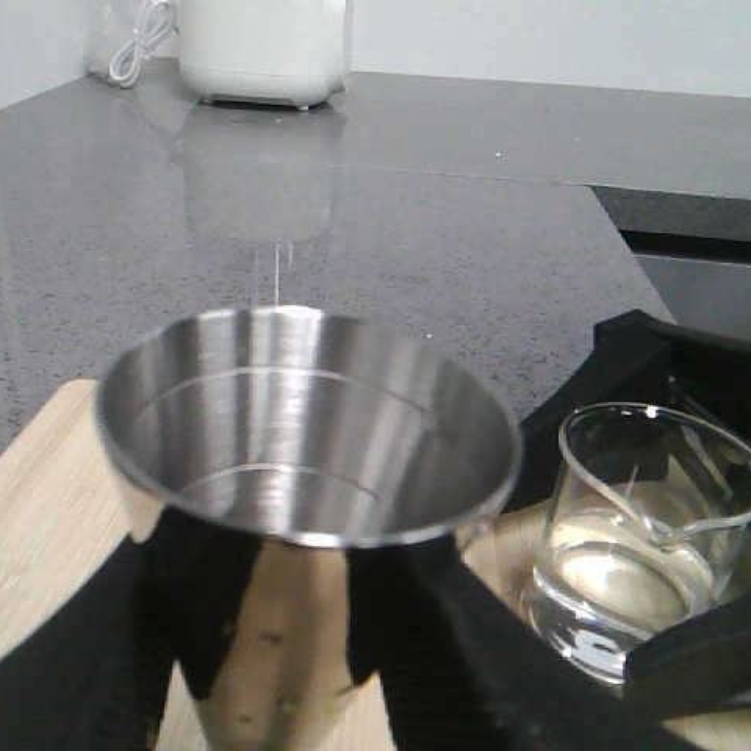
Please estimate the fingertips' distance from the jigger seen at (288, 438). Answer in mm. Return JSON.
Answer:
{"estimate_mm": 19}
